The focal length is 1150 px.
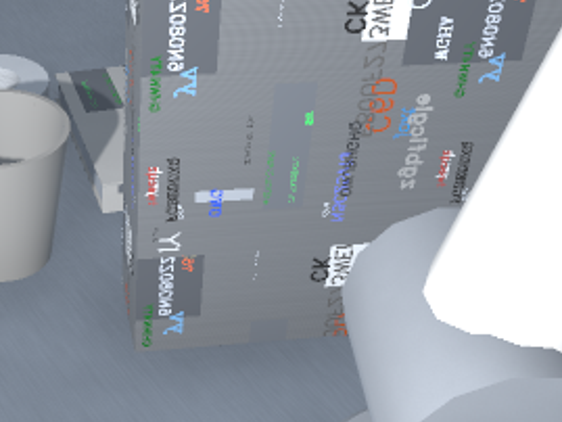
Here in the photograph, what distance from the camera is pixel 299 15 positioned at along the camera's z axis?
46.2cm

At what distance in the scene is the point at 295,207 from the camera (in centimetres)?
52.2

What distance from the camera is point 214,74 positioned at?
46.9cm

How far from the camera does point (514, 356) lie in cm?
36.9

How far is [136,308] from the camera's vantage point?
0.537 metres

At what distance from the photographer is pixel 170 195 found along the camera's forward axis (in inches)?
19.74

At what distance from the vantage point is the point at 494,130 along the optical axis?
20.50 inches
